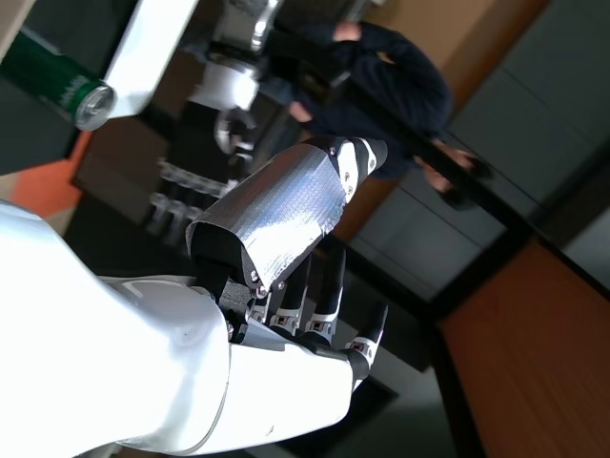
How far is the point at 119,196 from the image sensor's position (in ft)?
7.031

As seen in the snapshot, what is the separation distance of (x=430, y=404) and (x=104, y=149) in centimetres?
250.1

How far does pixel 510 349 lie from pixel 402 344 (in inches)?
75.09

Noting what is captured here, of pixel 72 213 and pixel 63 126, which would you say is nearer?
pixel 63 126

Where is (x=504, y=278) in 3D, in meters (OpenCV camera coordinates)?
(0.390, 0.092, 0.735)

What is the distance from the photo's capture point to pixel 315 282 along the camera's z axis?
7.744 feet

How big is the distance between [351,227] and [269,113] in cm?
87.2

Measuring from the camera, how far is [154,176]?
2071 millimetres

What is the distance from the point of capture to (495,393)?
0.591 m

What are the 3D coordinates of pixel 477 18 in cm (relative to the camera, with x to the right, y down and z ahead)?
(79.5, -99.7, 173.2)

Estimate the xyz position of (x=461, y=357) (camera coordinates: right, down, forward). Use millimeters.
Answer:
(294, 240, 708)

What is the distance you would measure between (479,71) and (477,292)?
144.6 centimetres

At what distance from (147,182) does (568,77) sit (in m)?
2.208

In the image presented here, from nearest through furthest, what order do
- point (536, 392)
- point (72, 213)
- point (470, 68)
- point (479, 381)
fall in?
point (536, 392)
point (479, 381)
point (470, 68)
point (72, 213)

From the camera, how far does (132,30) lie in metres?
0.555

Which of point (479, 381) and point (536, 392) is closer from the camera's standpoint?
point (536, 392)

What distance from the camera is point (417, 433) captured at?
2.518 m

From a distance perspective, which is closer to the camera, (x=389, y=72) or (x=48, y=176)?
(x=389, y=72)

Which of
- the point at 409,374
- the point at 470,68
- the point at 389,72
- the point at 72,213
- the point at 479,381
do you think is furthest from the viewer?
the point at 72,213

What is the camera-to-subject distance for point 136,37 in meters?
0.579

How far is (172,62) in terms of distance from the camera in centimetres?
175.8

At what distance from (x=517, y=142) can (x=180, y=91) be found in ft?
5.591

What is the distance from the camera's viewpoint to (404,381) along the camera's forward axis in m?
2.353
